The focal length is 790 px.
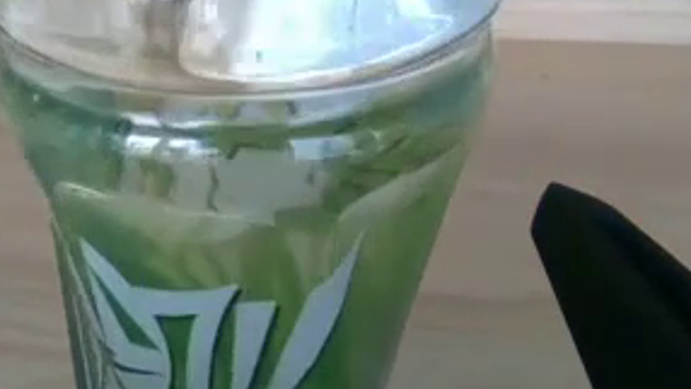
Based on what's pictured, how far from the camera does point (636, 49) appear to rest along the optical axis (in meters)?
0.440

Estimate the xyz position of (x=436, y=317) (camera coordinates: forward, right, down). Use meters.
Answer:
(0.269, 0.028, 0.040)

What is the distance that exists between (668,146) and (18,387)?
0.278m

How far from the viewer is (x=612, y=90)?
40.1 centimetres

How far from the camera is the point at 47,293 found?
0.864 feet

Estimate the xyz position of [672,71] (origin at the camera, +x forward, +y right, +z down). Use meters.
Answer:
(0.421, 0.151, -0.058)

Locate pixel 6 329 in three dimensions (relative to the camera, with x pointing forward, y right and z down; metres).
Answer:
(0.247, -0.113, 0.045)

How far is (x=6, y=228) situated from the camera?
29.2 cm

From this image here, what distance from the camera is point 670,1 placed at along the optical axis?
454 mm

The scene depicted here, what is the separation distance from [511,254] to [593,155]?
80mm

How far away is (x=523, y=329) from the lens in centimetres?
26.7

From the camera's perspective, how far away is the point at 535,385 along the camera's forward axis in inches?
9.77

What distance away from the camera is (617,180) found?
0.340 meters

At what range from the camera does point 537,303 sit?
0.912 ft
